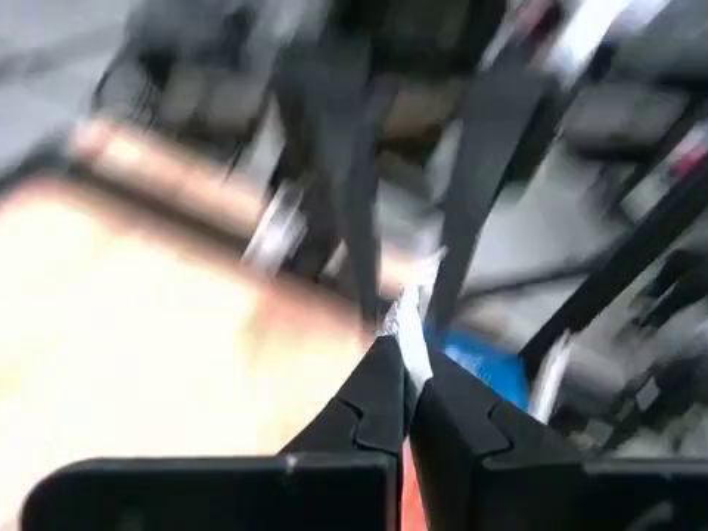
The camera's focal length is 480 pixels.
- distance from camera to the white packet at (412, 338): 101 mm
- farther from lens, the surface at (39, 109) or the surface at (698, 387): The surface at (39, 109)
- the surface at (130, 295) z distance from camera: 537 mm
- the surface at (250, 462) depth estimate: 36 mm
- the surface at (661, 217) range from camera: 550 mm
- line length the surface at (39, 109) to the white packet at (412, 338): 2635 mm
